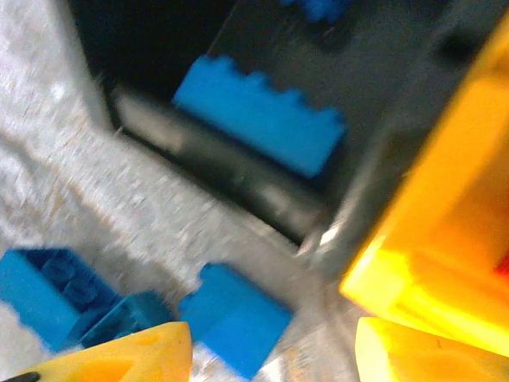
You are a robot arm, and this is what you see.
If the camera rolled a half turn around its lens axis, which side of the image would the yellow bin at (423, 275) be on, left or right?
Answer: Left
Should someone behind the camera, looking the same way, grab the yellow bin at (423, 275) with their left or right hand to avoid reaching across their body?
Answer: Right
